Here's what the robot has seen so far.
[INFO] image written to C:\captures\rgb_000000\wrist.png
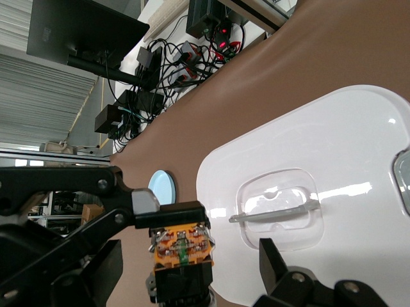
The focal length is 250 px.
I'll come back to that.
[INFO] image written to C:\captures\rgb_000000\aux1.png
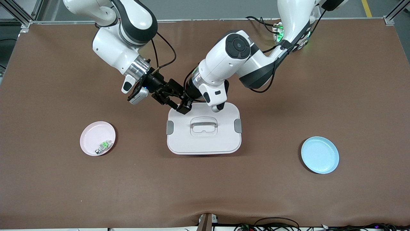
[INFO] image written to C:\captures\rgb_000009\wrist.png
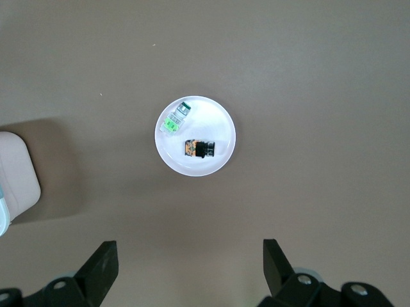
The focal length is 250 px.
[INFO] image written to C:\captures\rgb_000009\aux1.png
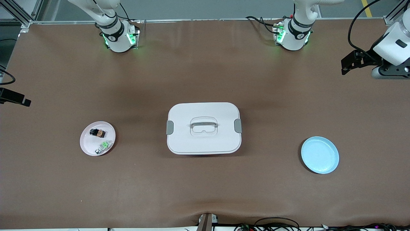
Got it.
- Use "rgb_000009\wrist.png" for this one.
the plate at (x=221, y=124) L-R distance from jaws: 5 cm to the right.
